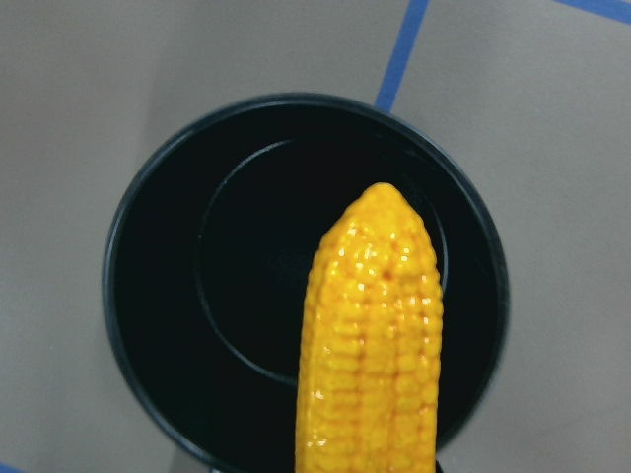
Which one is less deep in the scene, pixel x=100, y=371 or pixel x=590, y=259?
pixel x=590, y=259
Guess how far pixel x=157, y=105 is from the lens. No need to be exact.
about 0.27 m
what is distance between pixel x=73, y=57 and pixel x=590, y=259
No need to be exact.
about 0.33 m
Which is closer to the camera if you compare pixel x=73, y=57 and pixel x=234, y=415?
pixel x=234, y=415
